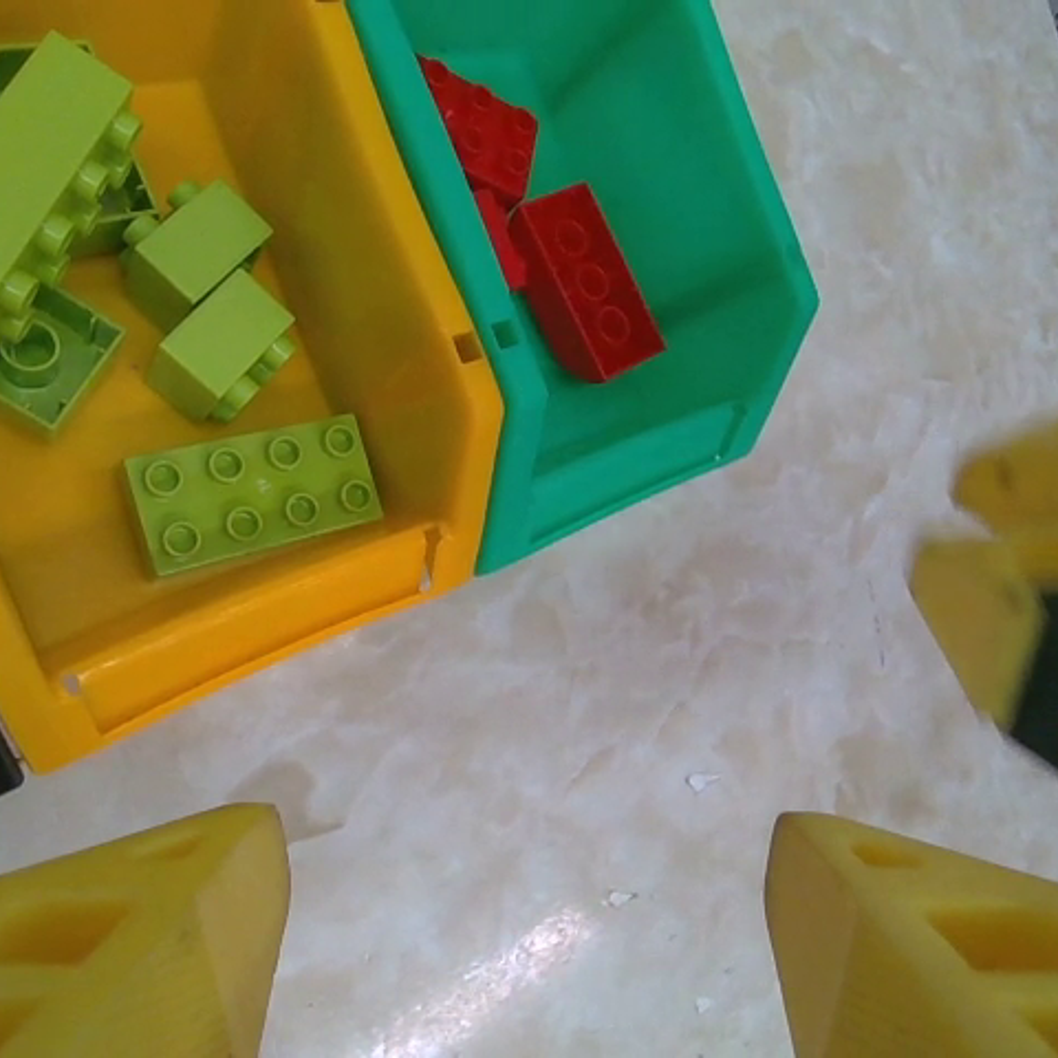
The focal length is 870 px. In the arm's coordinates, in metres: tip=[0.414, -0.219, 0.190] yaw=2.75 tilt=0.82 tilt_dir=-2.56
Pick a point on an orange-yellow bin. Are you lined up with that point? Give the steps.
Orange-yellow bin: pixel (272, 607)
Where the gripper would land if lowered straight down: (205, 758)
Gap right in the picture ≈ 0.004 m
Gap up in the picture ≈ 0.038 m
Picture right, in the arm's axes = (cos(yaw), sin(yaw)) = (cos(2.75), sin(2.75)) = (-0.924, 0.382)
Picture up, in the arm's axes = (-sin(yaw), cos(yaw)) = (-0.382, -0.924)
Move = gap right × picture right + gap up × picture up = 0.004 × (-0.924, 0.382) + 0.038 × (-0.382, -0.924) = (-0.018, -0.034) m
New position = tip + move = (0.414, -0.219) + (-0.018, -0.034) = (0.396, -0.253) m
Length of the move = √((-0.018)² + (-0.034)²) = 0.038 m
Lined up (within 0.02 m)? 0.038 ≥ 0.02, so no
